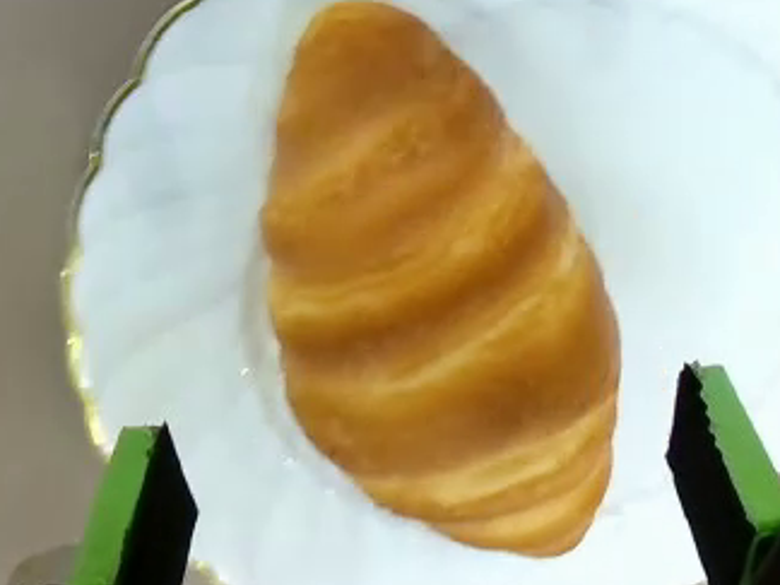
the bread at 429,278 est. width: 0.065 meters.
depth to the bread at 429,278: 0.150 meters.
